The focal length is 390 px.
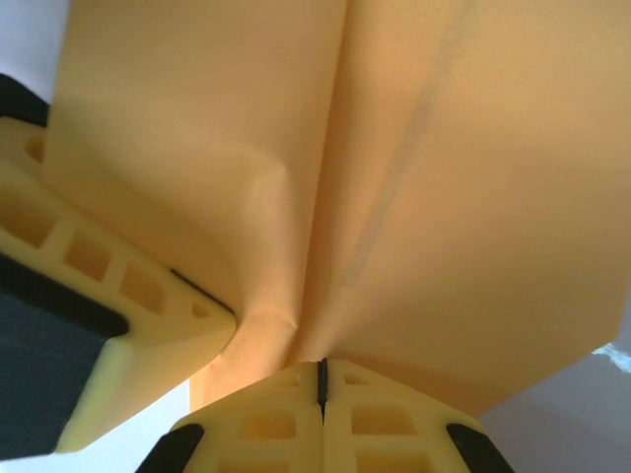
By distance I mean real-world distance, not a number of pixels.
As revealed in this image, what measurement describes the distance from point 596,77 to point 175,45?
7.9 cm

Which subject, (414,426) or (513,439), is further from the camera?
(513,439)

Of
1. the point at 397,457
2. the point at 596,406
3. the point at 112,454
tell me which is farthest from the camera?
the point at 112,454

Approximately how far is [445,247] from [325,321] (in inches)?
1.29

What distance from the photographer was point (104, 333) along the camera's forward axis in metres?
0.061

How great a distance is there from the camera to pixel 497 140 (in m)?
0.081

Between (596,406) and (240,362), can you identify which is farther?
(240,362)

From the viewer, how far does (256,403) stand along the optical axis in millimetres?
71

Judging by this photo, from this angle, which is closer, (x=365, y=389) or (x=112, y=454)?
(x=365, y=389)

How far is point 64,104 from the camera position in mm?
66

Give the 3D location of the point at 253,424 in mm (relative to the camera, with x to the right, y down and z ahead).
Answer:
(-11, 33, 69)

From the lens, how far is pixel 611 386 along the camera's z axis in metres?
0.078

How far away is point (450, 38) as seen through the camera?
0.265 feet

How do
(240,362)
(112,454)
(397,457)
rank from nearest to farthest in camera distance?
(397,457), (240,362), (112,454)

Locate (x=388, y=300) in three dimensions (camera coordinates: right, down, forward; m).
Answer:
(0.017, 0.014, 0.090)

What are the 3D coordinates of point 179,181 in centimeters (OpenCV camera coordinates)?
(-2.6, -1.1, 7.4)

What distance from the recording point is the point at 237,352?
0.328 ft

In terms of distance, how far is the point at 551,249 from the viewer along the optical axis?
3.12 inches

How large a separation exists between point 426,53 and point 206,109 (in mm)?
48

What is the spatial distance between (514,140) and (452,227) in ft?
0.071

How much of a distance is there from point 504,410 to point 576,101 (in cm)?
6.6

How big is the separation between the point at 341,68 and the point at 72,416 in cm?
8.8

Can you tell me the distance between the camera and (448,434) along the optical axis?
60 mm
